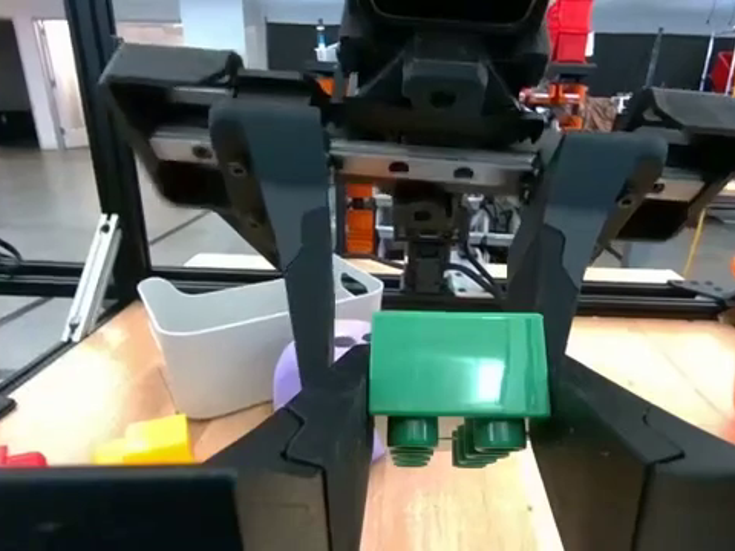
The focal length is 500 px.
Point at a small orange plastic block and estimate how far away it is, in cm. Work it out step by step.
Pixel: (153, 444)
Endpoints: (103, 443), (189, 438)
Span in the image = √((189 − 103)² + (443 − 438)²) = 86 px
True span ≈ 5.7 cm
Depth = focal length × true span / span in the image = 500 × 5.7 / 86 = 33.1 cm
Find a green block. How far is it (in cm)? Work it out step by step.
Pixel: (455, 361)
Endpoints: (371, 364), (546, 366)
Span in the image = √((546 − 371)² + (366 − 364)²) = 175 px
True span ≈ 3.1 cm
Depth = focal length × true span / span in the image = 500 × 3.1 / 175 = 8.9 cm
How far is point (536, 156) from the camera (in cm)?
15.3
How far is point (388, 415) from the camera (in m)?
0.087
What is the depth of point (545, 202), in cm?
13.3
